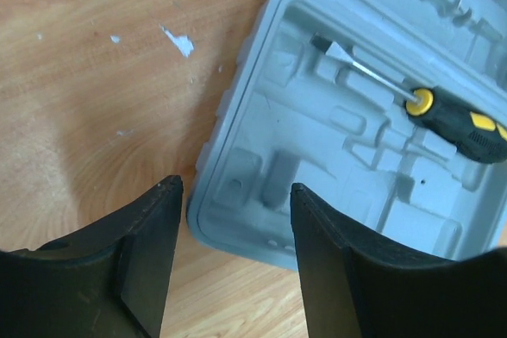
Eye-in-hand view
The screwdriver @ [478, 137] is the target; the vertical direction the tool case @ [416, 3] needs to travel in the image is down.
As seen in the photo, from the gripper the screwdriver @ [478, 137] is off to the right.
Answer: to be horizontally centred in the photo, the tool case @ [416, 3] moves left.
